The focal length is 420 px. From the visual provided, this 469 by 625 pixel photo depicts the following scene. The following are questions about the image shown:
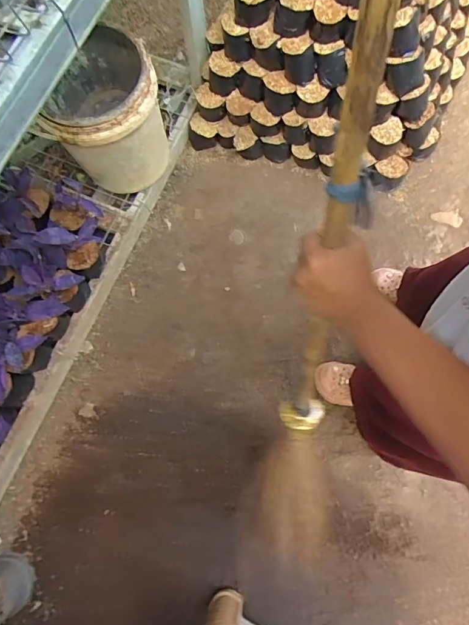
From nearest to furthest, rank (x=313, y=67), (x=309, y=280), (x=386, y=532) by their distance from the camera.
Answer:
(x=309, y=280) → (x=313, y=67) → (x=386, y=532)

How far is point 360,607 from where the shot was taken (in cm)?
115.9

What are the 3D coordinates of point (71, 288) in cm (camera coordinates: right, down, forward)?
(-43.9, -7.1, 115.6)

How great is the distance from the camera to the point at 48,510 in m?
1.269

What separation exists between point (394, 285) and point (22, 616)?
1338 mm

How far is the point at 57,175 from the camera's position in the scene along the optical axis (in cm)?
137.6

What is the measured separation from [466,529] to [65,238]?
130.5 centimetres

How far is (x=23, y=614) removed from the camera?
3.932 feet

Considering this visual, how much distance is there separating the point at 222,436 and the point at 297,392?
9.89 inches

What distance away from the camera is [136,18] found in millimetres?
1564

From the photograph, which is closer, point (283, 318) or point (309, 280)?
point (309, 280)

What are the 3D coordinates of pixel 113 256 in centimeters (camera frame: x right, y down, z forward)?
(-37.2, -17.9, 130.4)

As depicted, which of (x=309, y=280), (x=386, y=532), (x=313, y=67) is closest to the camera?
(x=309, y=280)

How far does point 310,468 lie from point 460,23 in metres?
1.400

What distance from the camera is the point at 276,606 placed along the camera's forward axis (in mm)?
1152

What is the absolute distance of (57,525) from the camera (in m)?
1.262

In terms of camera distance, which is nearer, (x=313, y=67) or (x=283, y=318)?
(x=313, y=67)

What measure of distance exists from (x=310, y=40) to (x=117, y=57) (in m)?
0.539

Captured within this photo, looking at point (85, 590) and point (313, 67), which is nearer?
point (313, 67)

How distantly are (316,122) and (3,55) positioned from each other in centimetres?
88.5

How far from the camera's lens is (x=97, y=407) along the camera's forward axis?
1.312 m

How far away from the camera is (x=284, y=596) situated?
45.50 inches

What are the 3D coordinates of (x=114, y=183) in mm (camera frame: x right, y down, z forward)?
(-351, -381, 1216)
